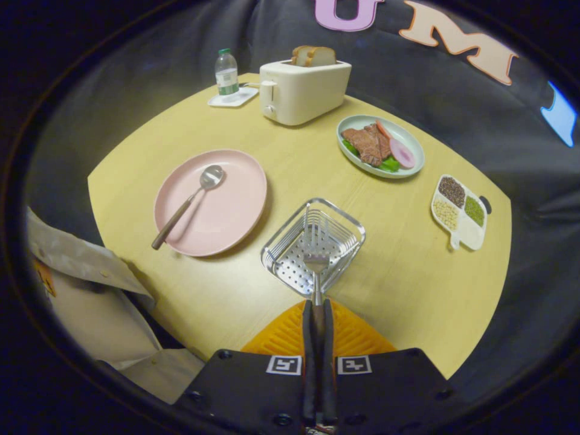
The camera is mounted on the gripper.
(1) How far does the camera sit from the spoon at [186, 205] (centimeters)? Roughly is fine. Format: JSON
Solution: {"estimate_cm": 31}
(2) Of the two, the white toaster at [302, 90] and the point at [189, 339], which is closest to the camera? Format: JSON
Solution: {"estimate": "point at [189, 339]"}
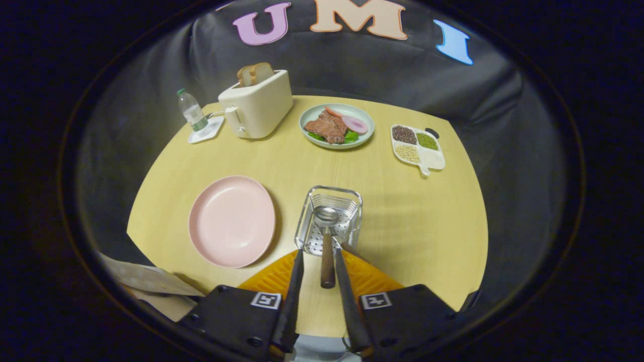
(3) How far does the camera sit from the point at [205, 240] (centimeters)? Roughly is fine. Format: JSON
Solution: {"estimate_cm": 27}
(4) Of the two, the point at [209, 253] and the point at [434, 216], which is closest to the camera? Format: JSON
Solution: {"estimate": "point at [209, 253]"}
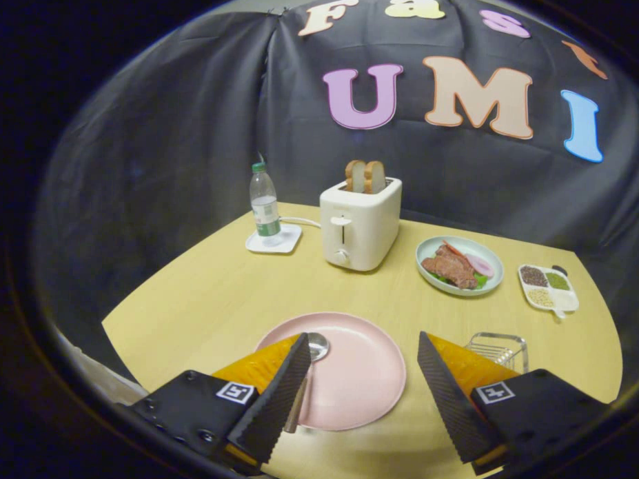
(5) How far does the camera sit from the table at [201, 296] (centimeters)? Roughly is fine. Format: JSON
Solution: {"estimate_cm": 44}
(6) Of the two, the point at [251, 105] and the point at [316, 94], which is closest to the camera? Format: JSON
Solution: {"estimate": "point at [316, 94]"}
